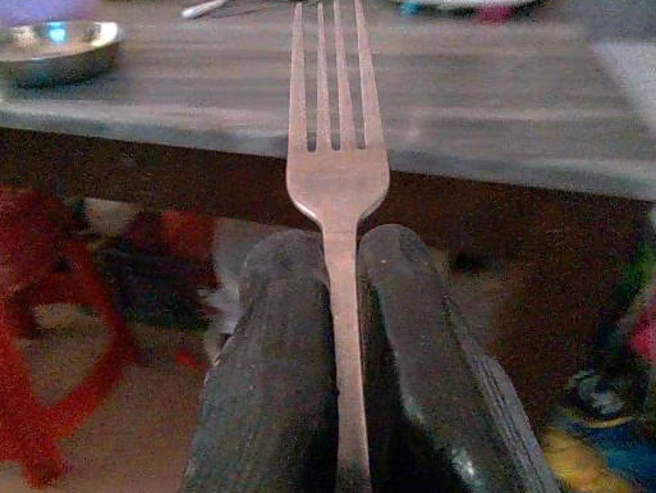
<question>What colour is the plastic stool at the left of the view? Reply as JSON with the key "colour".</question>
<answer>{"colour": "red"}</answer>
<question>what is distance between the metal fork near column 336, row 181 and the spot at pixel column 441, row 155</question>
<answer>around 206mm</answer>
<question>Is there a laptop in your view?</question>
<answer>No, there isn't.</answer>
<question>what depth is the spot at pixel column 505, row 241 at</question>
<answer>around 351mm</answer>
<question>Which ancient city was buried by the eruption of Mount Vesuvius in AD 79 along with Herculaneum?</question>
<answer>Pompeii</answer>
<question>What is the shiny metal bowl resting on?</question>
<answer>The metal bowl is on the table.</answer>
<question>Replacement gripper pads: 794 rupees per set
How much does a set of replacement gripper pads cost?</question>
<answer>794 rupees</answer>
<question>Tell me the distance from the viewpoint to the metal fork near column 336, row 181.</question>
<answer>around 120mm</answer>
